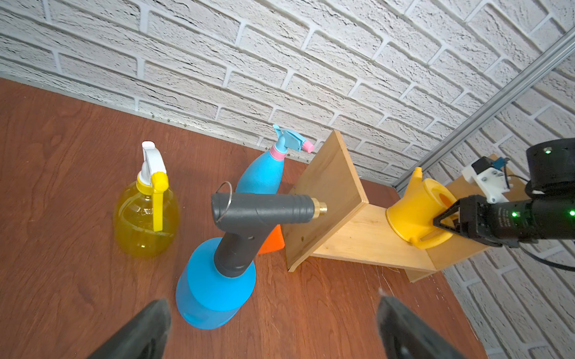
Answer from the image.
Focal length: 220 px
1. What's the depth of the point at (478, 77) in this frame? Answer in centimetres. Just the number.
62.4
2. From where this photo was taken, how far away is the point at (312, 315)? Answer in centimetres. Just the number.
41.2
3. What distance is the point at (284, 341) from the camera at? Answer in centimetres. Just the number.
36.2
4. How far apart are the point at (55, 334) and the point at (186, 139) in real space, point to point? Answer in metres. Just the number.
0.380
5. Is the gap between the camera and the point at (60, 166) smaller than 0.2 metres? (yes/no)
no
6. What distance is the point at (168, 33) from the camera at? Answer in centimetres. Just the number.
43.0
